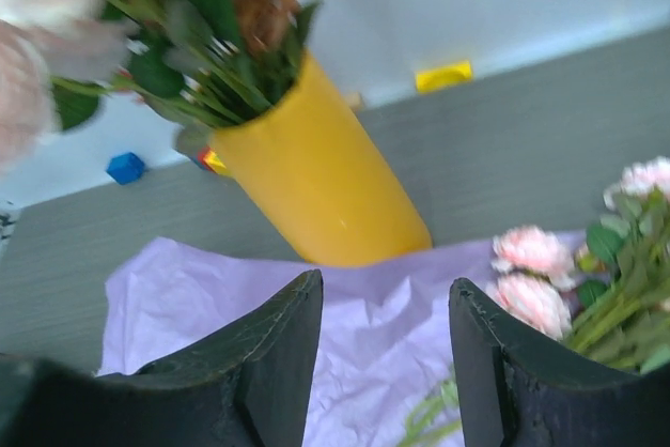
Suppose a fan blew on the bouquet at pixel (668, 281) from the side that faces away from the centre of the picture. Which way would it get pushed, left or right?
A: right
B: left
B
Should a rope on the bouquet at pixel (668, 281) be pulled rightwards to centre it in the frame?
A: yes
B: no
B
